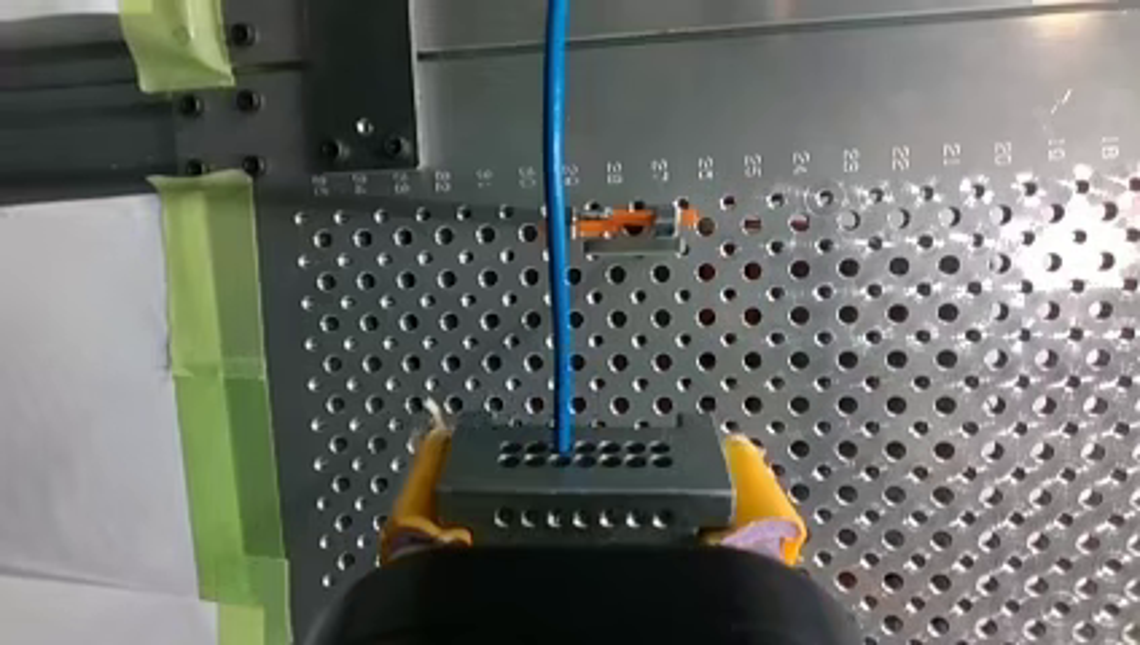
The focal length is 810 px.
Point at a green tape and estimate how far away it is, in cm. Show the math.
Pixel: (173, 28)
Endpoints: (127, 45), (224, 45)
Span in pixels = 224 - 127 = 97 px
Physical span ≈ 4.8 cm
Distance from the camera = focal length × physical span / span in pixels = 810 × 4.8 / 97 = 40.1 cm
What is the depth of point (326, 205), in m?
0.383
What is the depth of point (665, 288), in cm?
36.3
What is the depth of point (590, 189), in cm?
36.2
